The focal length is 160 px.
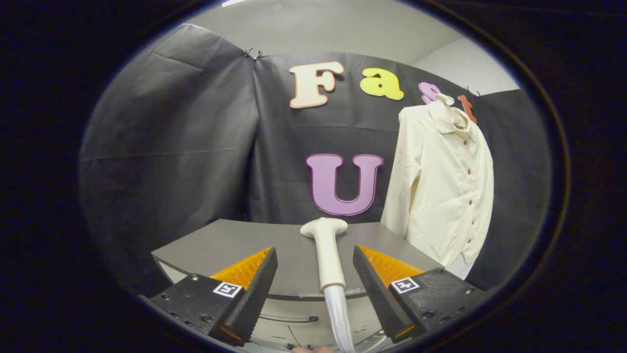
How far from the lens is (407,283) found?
0.222ft

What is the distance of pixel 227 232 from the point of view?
36.1 centimetres

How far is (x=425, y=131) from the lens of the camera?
33.2 cm

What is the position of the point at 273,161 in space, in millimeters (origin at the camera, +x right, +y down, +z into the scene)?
(-191, -109, 675)

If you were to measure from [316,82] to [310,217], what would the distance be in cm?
74.6

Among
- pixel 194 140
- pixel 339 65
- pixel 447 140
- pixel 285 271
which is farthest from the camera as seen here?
pixel 339 65

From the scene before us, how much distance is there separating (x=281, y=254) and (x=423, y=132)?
47.2cm

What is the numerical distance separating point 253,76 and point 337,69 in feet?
1.42

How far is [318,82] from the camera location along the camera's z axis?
2.068 ft

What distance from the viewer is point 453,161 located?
322 mm

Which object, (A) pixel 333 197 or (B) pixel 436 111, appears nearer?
(B) pixel 436 111

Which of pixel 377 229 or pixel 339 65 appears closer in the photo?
pixel 377 229

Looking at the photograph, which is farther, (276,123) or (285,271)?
(276,123)

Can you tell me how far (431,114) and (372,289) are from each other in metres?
0.49

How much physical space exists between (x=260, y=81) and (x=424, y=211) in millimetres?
926

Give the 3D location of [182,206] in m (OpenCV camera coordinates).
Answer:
(-0.406, 0.080, 0.355)

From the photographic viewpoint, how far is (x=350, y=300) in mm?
149

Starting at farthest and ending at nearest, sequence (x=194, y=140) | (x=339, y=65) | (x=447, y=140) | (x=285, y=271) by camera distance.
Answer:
(x=339, y=65) > (x=194, y=140) > (x=447, y=140) > (x=285, y=271)

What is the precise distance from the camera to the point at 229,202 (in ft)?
1.65

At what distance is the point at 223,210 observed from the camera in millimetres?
475

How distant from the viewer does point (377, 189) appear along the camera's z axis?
2.215 feet

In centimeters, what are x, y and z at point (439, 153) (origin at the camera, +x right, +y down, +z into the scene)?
(31.9, -8.8, 32.5)

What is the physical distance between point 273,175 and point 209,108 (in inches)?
16.66
